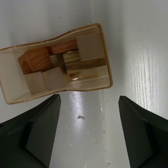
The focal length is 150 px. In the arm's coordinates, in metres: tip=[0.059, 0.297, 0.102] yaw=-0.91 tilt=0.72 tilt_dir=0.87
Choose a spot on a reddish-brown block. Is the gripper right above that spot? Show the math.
Reddish-brown block: pixel (35, 60)
Going straight down, the gripper lands at: (95, 88)
Offset right in the image ≈ -0.082 m
Offset up in the image ≈ 0.036 m
Image right, in the arm's axes = (cos(yaw), sin(yaw)) = (cos(-0.91), sin(-0.91)) = (0.614, -0.790)
Image up, in the arm's axes = (-sin(yaw), cos(yaw)) = (0.790, 0.614)
Move = offset right × image right + offset up × image up = -0.082 × (0.614, -0.790) + 0.036 × (0.790, 0.614) = (-0.022, 0.087) m
Goal = tip + move = (0.059, 0.297) + (-0.022, 0.087) = (0.037, 0.384) m
Length of the move = √((-0.022)² + 0.087²) = 0.090 m
Lined up (within 0.02 m)? 0.090 ≥ 0.02, so no
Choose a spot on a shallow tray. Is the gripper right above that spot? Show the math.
Shallow tray: pixel (0, 73)
Going straight down, the gripper lands at: (95, 88)
Offset right in the image ≈ -0.136 m
Offset up in the image ≈ 0.017 m
Image right, in the arm's axes = (cos(yaw), sin(yaw)) = (cos(-0.91), sin(-0.91)) = (0.614, -0.790)
Image up, in the arm's axes = (-sin(yaw), cos(yaw)) = (0.790, 0.614)
Move = offset right × image right + offset up × image up = -0.136 × (0.614, -0.790) + 0.017 × (0.790, 0.614) = (-0.070, 0.118) m
Goal = tip + move = (0.059, 0.297) + (-0.070, 0.118) = (-0.011, 0.415) m
Length of the move = √((-0.070)² + 0.118²) = 0.137 m
Lined up (within 0.02 m)? 0.137 ≥ 0.02, so no
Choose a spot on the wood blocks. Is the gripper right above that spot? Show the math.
Wood blocks: pixel (55, 78)
Going straight down, the gripper lands at: (95, 88)
Offset right in the image ≈ -0.060 m
Offset up in the image ≈ 0.009 m
Image right, in the arm's axes = (cos(yaw), sin(yaw)) = (cos(-0.91), sin(-0.91)) = (0.614, -0.790)
Image up, in the arm's axes = (-sin(yaw), cos(yaw)) = (0.790, 0.614)
Move = offset right × image right + offset up × image up = -0.060 × (0.614, -0.790) + 0.009 × (0.790, 0.614) = (-0.030, 0.053) m
Goal = tip + move = (0.059, 0.297) + (-0.030, 0.053) = (0.029, 0.350) m
Length of the move = √((-0.030)² + 0.053²) = 0.061 m
Lined up (within 0.02 m)? 0.061 ≥ 0.02, so no
